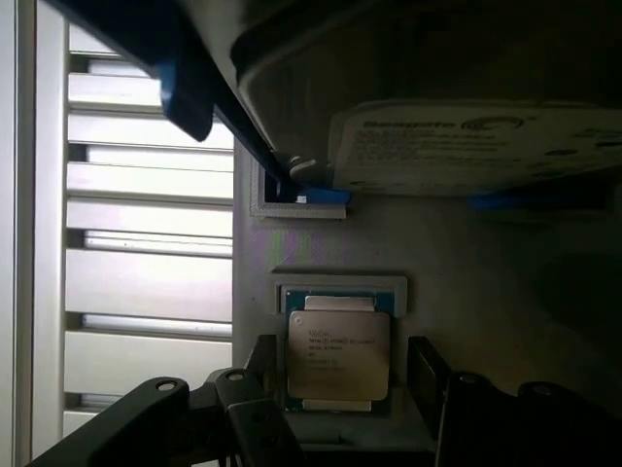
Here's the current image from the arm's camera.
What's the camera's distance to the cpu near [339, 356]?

Roughly 6.2in.

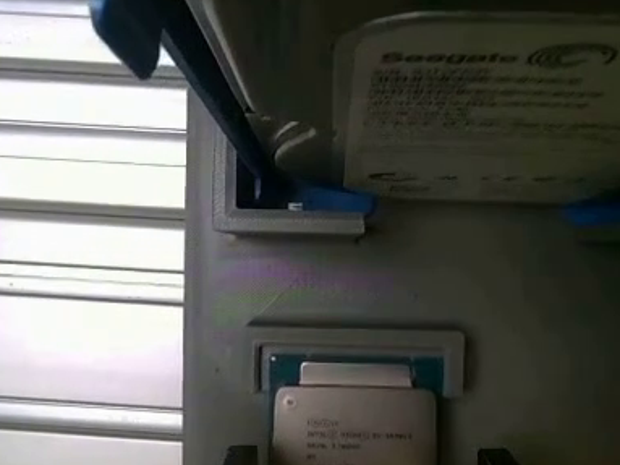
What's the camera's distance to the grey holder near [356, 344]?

Roughly 6.5in.

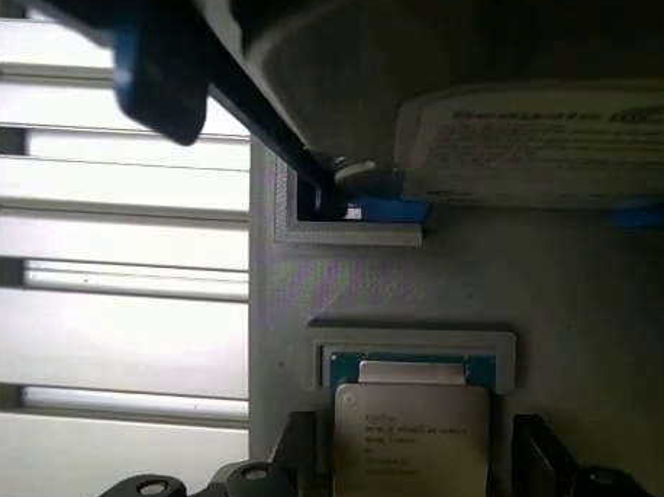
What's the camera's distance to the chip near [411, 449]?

Roughly 6.0in.

